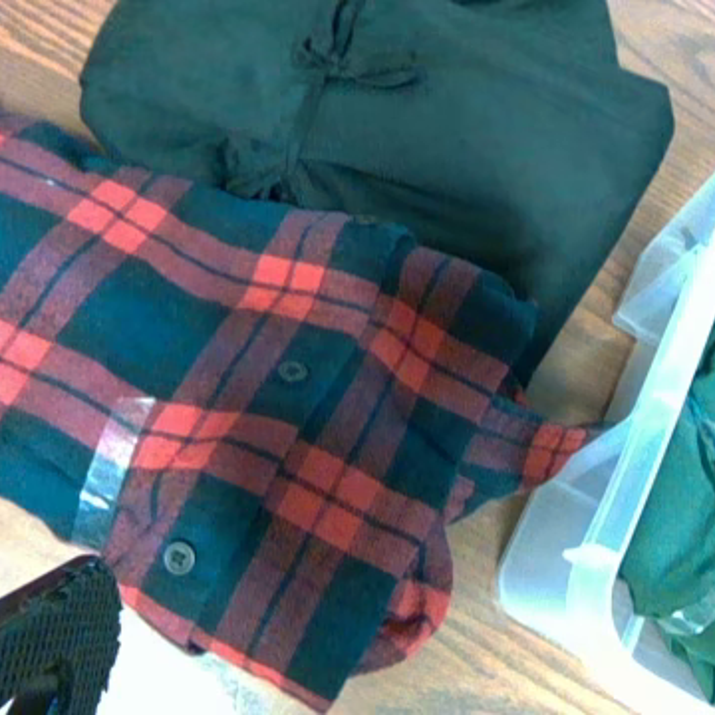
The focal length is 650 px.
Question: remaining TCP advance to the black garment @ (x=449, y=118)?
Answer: Around 10.7 inches to go.

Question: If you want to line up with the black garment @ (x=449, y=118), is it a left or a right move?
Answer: right

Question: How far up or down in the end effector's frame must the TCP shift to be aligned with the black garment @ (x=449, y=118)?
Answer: It's 1.5 inches up in the gripper's frame.

